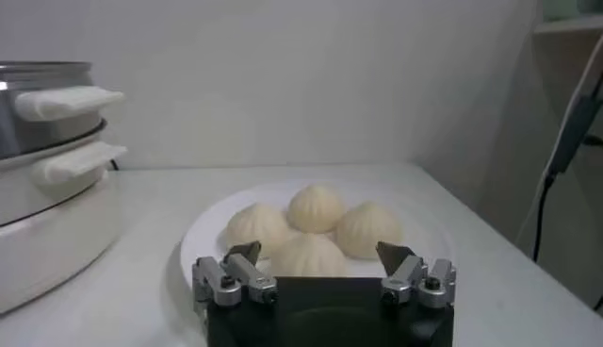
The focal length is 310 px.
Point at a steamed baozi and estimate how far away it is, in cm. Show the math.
Pixel: (317, 207)
Edge pixels: (301, 230), (330, 188)
Apparent size = √((330 - 301)² + (230 - 188)²) = 51 px
Physical size ≈ 6.8 cm
Depth = focal length · physical size / apparent size = 310 · 6.8 / 51 = 41.3 cm
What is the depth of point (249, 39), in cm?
54.4
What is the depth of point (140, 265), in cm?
38.1
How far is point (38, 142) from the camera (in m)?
0.289
